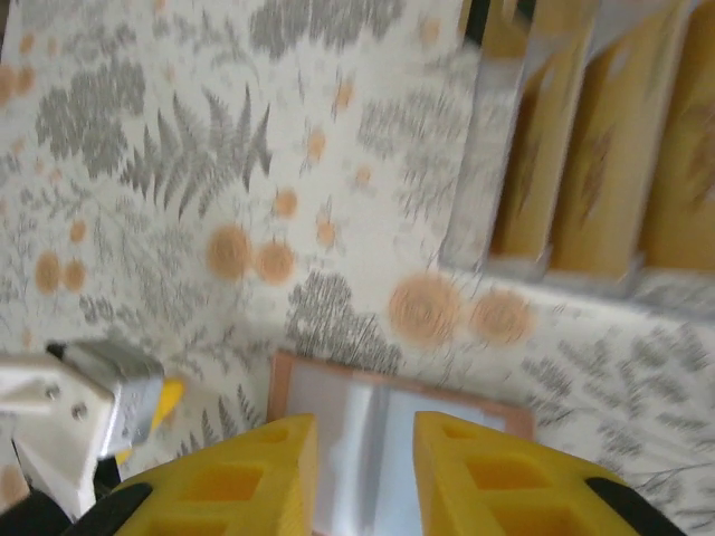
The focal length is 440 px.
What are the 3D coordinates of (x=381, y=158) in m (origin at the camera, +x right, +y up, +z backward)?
(0.012, 0.066, -0.261)

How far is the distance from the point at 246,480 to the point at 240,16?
33.6cm

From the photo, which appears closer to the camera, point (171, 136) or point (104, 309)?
point (171, 136)

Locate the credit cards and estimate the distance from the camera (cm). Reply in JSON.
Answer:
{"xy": [609, 155], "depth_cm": 14.2}

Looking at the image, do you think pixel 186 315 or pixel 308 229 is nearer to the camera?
pixel 308 229

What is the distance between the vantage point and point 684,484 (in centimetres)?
18.9

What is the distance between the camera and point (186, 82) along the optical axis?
337 millimetres

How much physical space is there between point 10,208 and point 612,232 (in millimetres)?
527

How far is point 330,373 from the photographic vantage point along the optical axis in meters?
0.267

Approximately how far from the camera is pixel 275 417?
28.2 cm

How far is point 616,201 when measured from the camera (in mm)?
133

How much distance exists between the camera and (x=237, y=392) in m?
0.297

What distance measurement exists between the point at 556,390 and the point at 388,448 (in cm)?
9.8

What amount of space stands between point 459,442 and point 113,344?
186mm

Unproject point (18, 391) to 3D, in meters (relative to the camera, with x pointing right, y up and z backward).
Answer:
(-0.146, -0.053, -0.184)

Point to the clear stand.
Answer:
(483, 168)

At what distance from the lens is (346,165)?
0.889 ft

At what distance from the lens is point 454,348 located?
0.236 m

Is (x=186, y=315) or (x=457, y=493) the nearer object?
(x=457, y=493)
